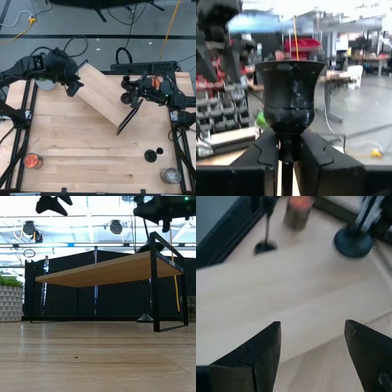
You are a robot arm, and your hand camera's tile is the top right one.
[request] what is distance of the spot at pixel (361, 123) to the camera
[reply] ~3.102 m
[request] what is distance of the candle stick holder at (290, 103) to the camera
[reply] ~0.083 m
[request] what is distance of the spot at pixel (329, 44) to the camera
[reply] ~5.551 m
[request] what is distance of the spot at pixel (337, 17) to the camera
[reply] ~5.478 m
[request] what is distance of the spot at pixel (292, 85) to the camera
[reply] ~0.083 m
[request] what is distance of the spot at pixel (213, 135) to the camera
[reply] ~0.788 m
